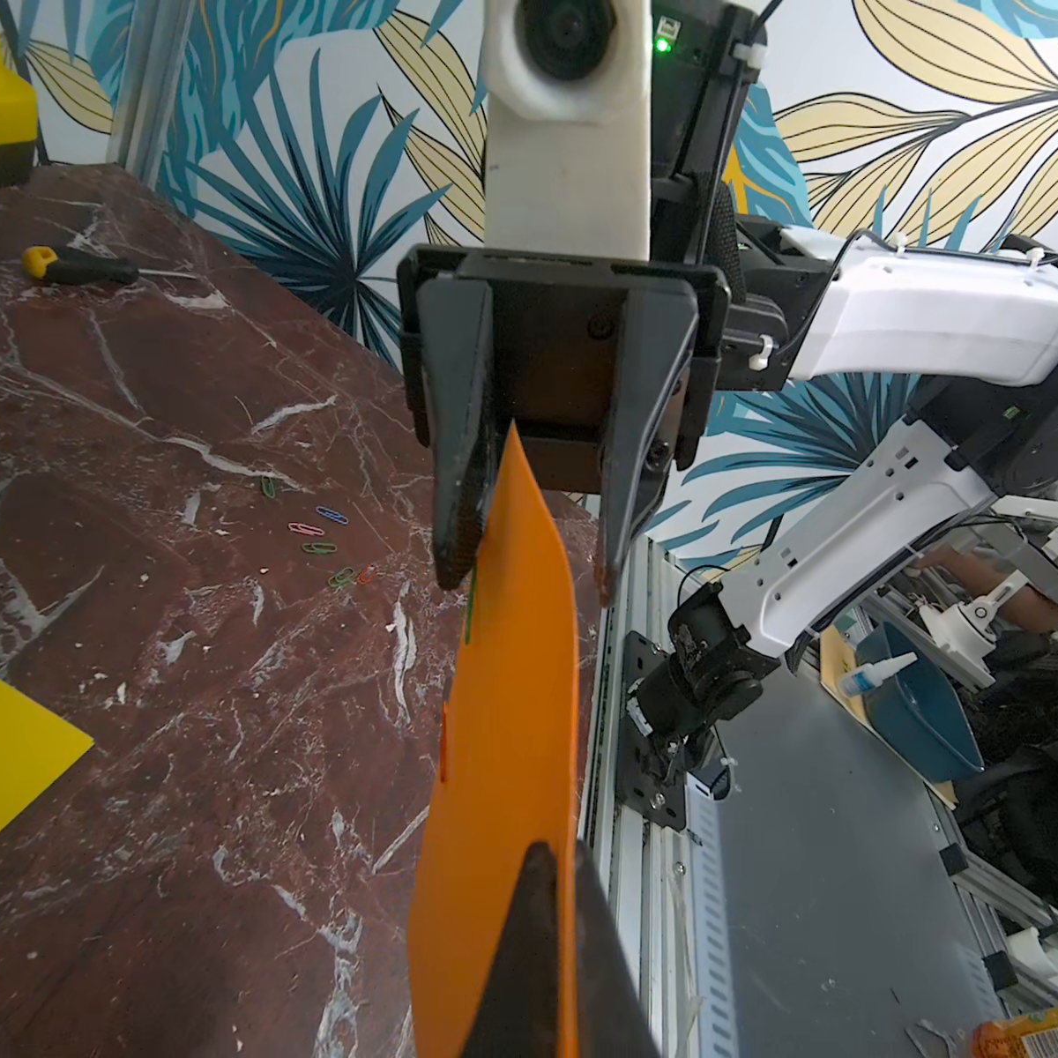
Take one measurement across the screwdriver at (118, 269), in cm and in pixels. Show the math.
Real span ≈ 15.5 cm
Edges: (23, 262), (195, 275)
Apparent span = √((195 − 23)² + (275 − 262)²) = 172 px
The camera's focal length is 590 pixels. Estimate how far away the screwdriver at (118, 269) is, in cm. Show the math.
Depth = focal length × real span ÷ apparent span = 590 × 15.5 ÷ 172 = 53.2 cm
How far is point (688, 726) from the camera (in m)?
0.539
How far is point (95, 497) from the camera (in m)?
0.395
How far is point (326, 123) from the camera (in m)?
0.659
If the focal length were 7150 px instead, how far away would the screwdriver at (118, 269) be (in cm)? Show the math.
Depth = focal length × real span ÷ apparent span = 7150 × 15.5 ÷ 172 = 644.3 cm
